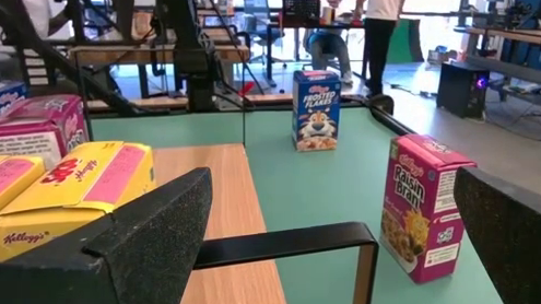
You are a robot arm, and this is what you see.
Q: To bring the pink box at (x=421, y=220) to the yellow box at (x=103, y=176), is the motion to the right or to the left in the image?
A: left
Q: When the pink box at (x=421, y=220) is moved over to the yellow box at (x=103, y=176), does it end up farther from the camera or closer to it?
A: closer
